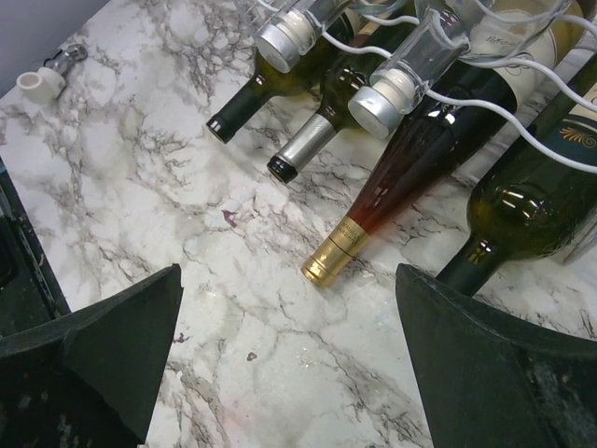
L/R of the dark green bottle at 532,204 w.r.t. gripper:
Right.
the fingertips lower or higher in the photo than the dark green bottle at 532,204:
Lower.
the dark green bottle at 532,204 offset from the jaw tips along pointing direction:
8.8 cm.
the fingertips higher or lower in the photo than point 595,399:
Higher.
